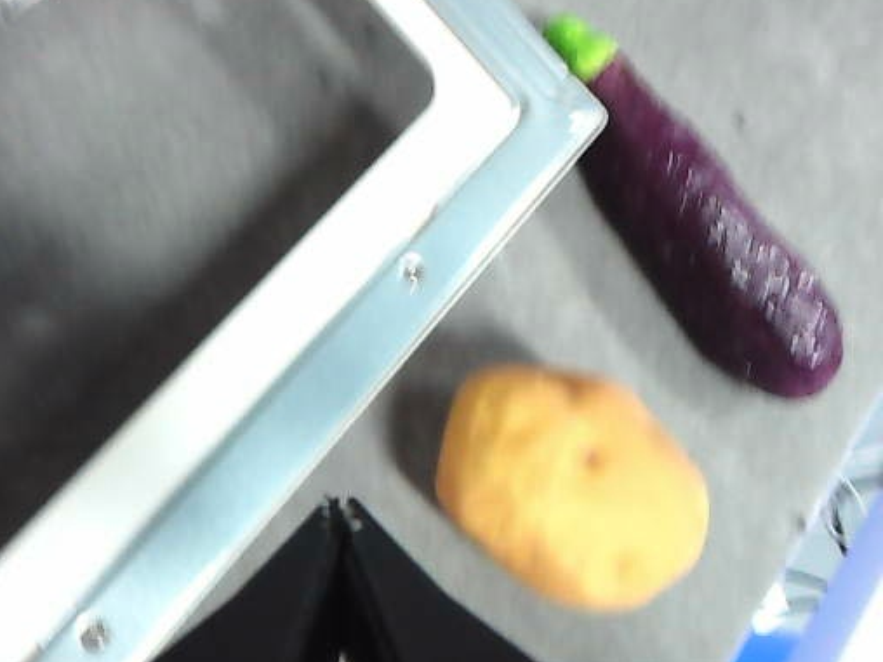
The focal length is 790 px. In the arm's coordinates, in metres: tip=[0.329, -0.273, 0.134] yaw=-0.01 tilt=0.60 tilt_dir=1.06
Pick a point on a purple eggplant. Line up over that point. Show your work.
Purple eggplant: pixel (750, 303)
Spot straight below the gripper: (251, 533)
Error right in the image ~ 0.179 m
Error up in the image ~ 0.073 m
Image right, in the arm's axes = (cos(yaw), sin(yaw)) = (cos(-0.01), sin(-0.01)) = (1.000, -0.010)
Image up, in the arm's axes = (-sin(yaw), cos(yaw)) = (0.010, 1.000)
Move = error right * image right + error up * image up = 0.179 * (1.000, -0.010) + 0.073 * (0.010, 1.000) = (0.180, 0.071) m
Target = tip + move = (0.329, -0.273) + (0.180, 0.071) = (0.509, -0.202) m
Length of the move = sqrt(0.180**2 + 0.071**2) = 0.193 m
Lined up already (within 0.02 m)? 0.193 >= 0.02, so no
